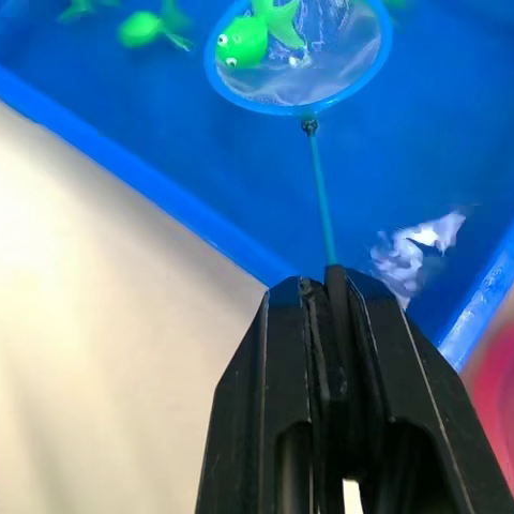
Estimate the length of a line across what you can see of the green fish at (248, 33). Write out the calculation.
Physical span: about 3.2 cm
Opposite edges: (219, 37), (295, 29)
Apparent span = sqrt((295 - 219)^2 + (37 - 29)^2) = 76 px
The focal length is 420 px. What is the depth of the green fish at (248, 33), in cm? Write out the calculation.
Distance = focal length * physical span / apparent span = 420 * 3.2 / 76 = 17.7 cm
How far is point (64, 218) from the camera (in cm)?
21.7
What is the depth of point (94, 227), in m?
0.215
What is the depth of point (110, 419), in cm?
19.4
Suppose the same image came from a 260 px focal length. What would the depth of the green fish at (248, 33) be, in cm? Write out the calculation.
Distance = focal length * physical span / apparent span = 260 * 3.2 / 76 = 10.9 cm
